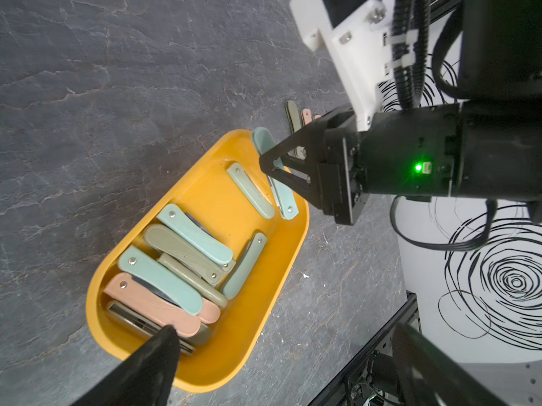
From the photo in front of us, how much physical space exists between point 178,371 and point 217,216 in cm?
15.9

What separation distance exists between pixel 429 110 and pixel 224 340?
0.28m

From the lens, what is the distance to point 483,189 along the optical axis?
0.12 meters

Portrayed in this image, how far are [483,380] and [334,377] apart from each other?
0.742 ft

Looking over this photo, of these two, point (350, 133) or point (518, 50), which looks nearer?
point (518, 50)

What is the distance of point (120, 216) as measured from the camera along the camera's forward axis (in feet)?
0.80

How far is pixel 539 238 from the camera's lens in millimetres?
474

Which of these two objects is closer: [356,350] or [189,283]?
[189,283]

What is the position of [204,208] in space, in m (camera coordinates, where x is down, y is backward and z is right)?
(0.007, -0.296, -0.084)

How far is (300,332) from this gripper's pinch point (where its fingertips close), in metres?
0.32

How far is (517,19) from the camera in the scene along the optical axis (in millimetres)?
85

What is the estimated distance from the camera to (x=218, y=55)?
1.122 ft

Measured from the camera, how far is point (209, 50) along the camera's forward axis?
33.4cm

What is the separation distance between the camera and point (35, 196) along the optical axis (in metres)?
0.21

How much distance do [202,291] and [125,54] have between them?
0.864ft

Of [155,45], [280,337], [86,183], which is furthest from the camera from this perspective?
[280,337]

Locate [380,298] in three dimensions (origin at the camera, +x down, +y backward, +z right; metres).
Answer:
(0.223, -0.549, 0.274)

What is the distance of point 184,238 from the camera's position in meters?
0.26

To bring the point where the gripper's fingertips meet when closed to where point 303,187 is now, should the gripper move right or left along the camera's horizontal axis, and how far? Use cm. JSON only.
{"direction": "right", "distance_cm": 2.2}

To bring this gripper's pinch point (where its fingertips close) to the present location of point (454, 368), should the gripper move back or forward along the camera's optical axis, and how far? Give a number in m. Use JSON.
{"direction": "back", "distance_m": 0.031}

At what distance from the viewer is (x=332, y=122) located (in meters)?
0.15

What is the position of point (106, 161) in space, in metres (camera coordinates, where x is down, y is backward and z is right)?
(-0.040, -0.242, -0.167)

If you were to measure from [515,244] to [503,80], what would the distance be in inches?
25.31

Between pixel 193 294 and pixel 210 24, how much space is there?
351mm

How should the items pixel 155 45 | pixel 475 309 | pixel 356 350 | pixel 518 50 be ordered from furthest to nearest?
pixel 475 309 > pixel 356 350 > pixel 155 45 > pixel 518 50

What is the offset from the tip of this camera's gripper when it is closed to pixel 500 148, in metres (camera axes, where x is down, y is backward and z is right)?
(-0.078, -0.017, 0.114)

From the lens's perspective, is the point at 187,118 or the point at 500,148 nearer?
the point at 500,148
